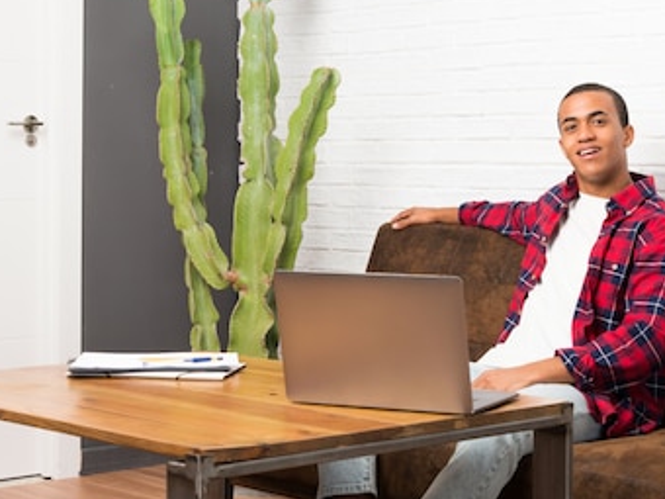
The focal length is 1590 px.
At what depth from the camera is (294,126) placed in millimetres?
4340

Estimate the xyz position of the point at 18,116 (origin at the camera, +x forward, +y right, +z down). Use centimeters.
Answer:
(461, -91, -38)

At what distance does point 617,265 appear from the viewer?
3.28 m

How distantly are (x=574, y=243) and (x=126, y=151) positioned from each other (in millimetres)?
1794

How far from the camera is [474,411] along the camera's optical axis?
7.97ft

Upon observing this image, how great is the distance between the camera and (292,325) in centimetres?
250

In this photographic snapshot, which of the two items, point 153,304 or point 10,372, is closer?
point 10,372

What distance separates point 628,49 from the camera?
3.93m

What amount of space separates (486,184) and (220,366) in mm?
1623

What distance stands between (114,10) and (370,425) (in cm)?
274

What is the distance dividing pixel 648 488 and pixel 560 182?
1044mm

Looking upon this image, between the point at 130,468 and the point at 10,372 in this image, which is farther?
the point at 130,468

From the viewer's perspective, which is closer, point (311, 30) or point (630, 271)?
point (630, 271)

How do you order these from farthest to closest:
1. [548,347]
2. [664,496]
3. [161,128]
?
[161,128] > [548,347] > [664,496]

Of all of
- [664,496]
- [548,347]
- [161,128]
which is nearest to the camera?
[664,496]

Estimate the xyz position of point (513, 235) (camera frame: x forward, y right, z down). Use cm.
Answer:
(381, 43, -3)

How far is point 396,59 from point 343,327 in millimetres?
2230

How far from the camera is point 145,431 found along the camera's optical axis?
2226 millimetres

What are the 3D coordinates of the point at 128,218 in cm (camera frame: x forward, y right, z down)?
(484, -62, -10)

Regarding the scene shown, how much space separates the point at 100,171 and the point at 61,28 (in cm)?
44

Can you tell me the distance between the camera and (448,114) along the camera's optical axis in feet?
14.4

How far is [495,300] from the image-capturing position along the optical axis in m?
3.79

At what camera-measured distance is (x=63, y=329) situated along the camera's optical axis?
4.68m
